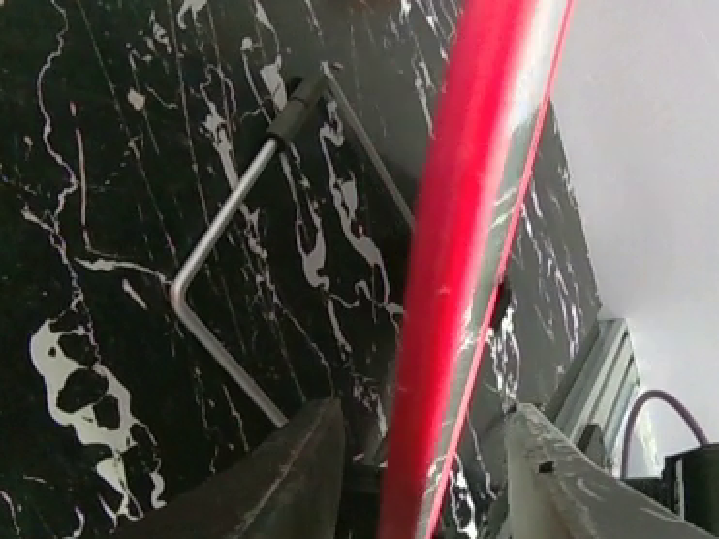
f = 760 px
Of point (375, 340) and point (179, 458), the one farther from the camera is point (375, 340).
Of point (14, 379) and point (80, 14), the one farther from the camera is point (80, 14).
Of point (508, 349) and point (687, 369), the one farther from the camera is point (687, 369).
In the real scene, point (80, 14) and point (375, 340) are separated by 0.181 meters, point to point.
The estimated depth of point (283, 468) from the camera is 0.107 meters.
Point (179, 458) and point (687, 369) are 0.678 meters apart.
